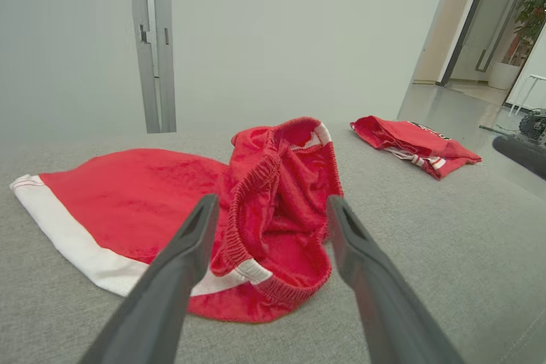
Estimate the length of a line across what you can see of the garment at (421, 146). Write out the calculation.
Physical span ≈ 19.1 cm
Edge pixels: (363, 117), (460, 166)
Apparent span = √((460 − 363)² + (166 − 117)²) = 109 px
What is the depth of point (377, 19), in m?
0.864
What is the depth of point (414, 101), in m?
2.863
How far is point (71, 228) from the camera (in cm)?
22.4
